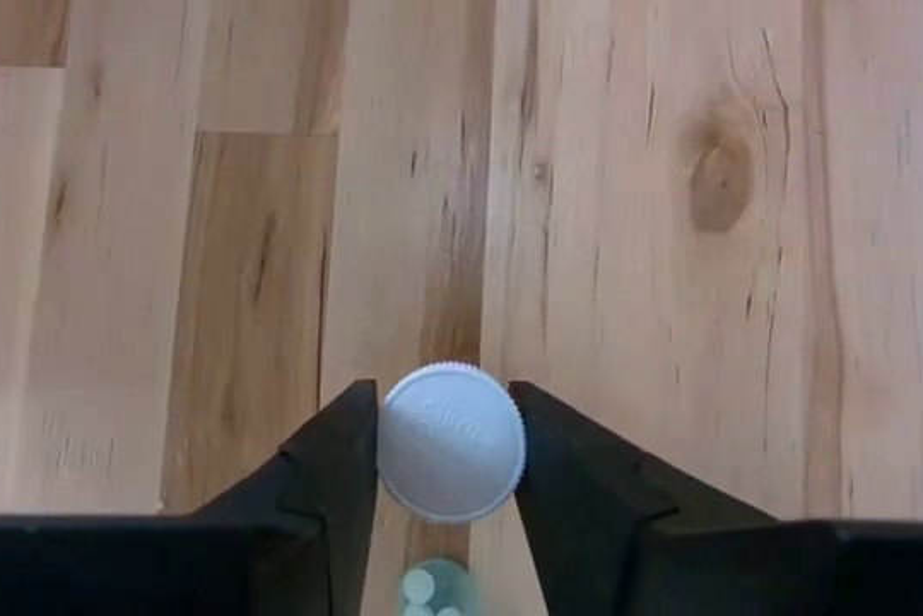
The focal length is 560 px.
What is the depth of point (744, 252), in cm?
15.2
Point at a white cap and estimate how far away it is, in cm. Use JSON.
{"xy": [453, 447], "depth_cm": 8.8}
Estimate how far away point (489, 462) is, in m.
0.087
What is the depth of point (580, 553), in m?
0.073
